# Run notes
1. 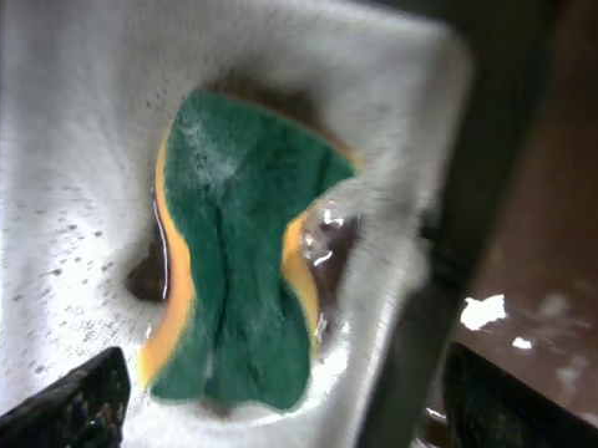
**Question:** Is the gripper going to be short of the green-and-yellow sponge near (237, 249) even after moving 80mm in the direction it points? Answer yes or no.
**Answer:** No

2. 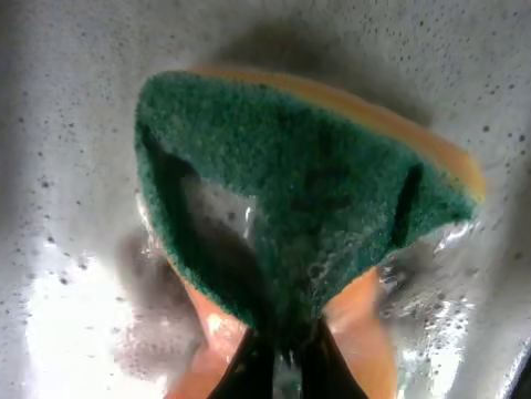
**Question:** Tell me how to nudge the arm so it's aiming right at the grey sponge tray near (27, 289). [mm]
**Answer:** 76mm to the left; 3mm up

